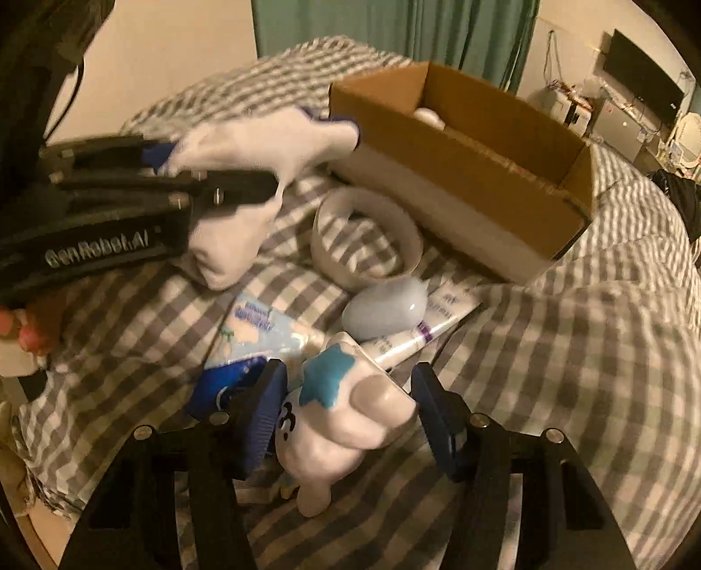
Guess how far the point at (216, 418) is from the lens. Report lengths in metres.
0.073 m

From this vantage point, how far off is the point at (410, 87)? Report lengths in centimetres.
25.5 cm

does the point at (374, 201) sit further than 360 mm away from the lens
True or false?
false

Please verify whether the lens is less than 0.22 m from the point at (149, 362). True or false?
true

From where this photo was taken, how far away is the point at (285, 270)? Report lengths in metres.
0.174 m

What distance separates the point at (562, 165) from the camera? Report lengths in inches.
8.9 in

